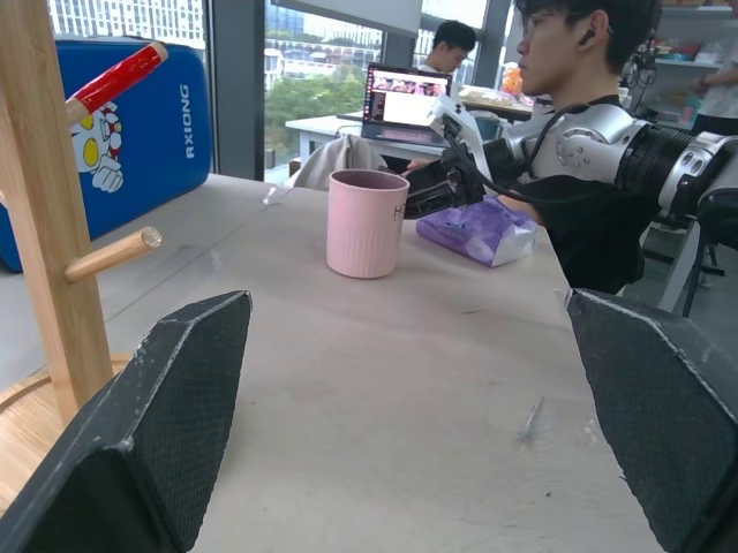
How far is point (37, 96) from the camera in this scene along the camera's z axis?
16.0 centimetres

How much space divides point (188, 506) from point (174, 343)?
25 millimetres

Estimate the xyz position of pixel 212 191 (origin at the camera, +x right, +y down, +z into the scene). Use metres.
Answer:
(-0.214, -0.115, 0.623)

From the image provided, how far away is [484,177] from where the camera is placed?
425 millimetres

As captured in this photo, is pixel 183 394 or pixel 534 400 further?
pixel 534 400

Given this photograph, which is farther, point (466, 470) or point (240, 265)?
point (240, 265)

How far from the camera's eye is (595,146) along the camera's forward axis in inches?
15.67

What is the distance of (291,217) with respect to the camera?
572 mm

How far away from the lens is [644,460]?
0.244 feet

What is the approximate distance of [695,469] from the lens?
2.48 inches

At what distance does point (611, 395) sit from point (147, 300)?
0.362 meters

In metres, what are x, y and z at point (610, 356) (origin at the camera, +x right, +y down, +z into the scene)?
(0.045, 0.015, 0.085)

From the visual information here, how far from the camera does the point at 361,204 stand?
1.323ft

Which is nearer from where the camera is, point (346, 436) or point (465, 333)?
point (346, 436)

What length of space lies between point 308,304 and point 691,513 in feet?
1.112

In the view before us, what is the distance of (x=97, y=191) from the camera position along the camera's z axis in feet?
1.422

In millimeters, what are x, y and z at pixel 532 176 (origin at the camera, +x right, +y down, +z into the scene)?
(165, -102, 470)

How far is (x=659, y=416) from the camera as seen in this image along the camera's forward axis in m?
0.071

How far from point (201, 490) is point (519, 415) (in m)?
0.260

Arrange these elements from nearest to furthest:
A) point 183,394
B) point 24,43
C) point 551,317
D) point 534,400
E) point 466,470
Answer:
point 183,394 < point 24,43 < point 466,470 < point 534,400 < point 551,317

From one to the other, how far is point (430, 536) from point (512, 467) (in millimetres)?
69

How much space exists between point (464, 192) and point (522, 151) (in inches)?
2.95

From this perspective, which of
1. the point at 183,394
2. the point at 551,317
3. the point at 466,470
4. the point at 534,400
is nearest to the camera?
the point at 183,394
